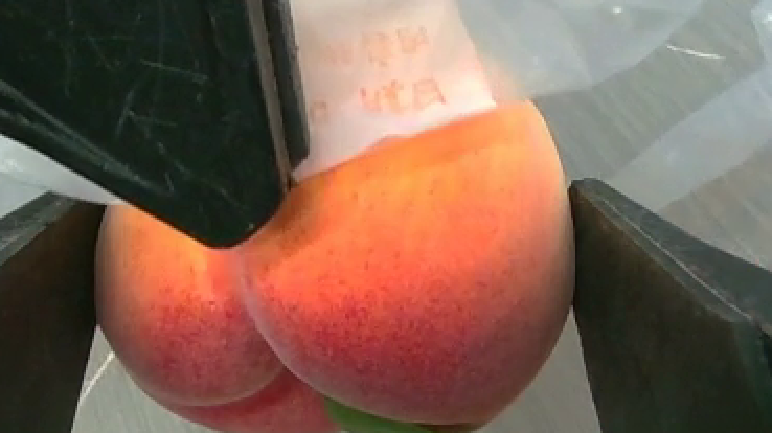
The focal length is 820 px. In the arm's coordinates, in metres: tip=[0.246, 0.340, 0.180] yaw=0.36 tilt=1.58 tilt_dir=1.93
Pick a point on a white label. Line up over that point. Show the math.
White label: pixel (388, 57)
Where the gripper would land: (334, 195)
Gap right in the image ≈ 0.013 m
Gap up in the image ≈ 0.000 m
Image right, in the arm's axes = (cos(yaw), sin(yaw)) = (cos(0.36), sin(0.36)) = (0.936, 0.352)
Image up, in the arm's axes = (-sin(yaw), cos(yaw)) = (-0.352, 0.936)
Move = gap right × image right + gap up × image up = 0.013 × (0.936, 0.352) + 0.000 × (-0.352, 0.936) = (0.012, 0.005) m
Target = tip + move = (0.246, 0.340) + (0.012, 0.005) = (0.258, 0.345) m
Distance to move = √(0.012² + 0.005²) = 0.013 m
Already lined up (within 0.02 m)? 0.013 < 0.02, so yes
